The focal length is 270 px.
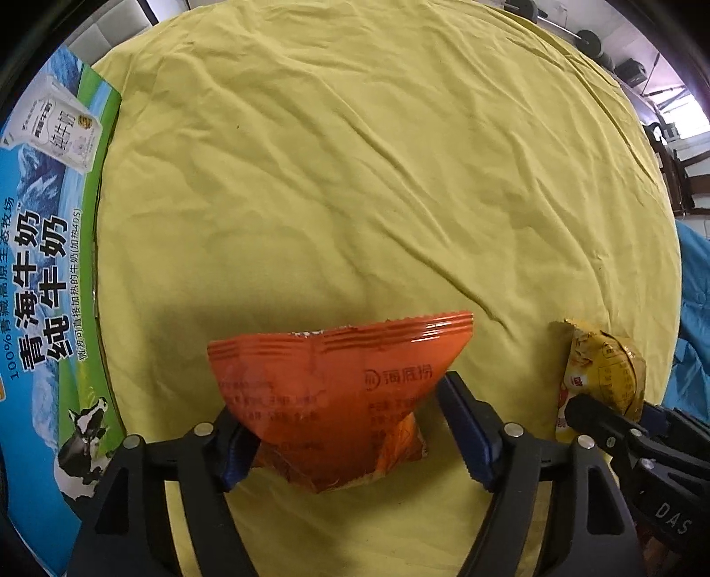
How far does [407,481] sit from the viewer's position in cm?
10.9

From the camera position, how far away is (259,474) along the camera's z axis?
104mm

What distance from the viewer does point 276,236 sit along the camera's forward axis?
0.326 feet

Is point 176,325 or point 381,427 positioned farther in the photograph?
point 176,325

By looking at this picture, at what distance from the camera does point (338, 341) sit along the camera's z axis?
0.228ft

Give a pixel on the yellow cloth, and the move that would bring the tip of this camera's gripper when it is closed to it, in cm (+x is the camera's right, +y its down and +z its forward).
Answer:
(355,178), offset (0.0, -8.3, -3.2)

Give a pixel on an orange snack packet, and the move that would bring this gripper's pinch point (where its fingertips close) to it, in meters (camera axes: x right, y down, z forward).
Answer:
(337, 391), offset (-0.005, -0.012, -0.062)

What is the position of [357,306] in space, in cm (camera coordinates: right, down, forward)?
(0.0, 0.1, 10.3)

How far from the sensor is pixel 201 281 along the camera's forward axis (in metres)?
0.099

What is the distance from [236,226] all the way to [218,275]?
0.021 meters

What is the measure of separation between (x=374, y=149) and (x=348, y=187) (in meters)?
0.020

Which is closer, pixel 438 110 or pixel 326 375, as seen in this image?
pixel 326 375

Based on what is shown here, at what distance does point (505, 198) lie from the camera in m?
0.101

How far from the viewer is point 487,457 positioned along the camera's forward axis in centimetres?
6.4

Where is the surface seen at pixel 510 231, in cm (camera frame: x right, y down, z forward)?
(6.6, -3.1, 10.2)

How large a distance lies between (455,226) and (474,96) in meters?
0.073

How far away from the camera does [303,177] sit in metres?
0.098

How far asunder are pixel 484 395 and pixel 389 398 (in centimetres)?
6.1
